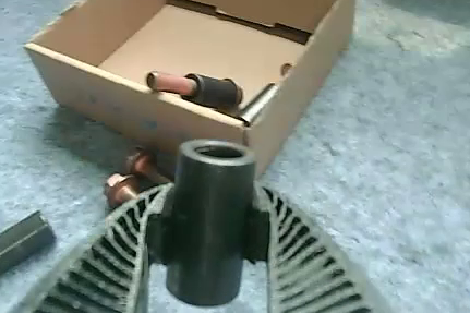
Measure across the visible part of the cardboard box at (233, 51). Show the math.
Real span ≈ 17.1 cm
Endpoints: (65, 12), (326, 73)
Apparent span = √((326 - 65)² + (73 - 12)²) = 268 px
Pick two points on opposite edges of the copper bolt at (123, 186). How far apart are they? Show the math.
Real span ≈ 1.8 cm
Endpoints: (105, 195), (137, 180)
Apparent span = √((137 - 105)² + (195 - 180)²) = 35 px
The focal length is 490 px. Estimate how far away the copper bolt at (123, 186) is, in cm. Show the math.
Depth = focal length × real span / apparent span = 490 × 1.8 / 35 = 25.2 cm
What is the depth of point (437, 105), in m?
0.294
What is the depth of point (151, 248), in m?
0.105
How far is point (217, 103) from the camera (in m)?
0.281
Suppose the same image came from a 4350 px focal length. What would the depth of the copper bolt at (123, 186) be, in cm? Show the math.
Depth = focal length × real span / apparent span = 4350 × 1.8 / 35 = 223.7 cm
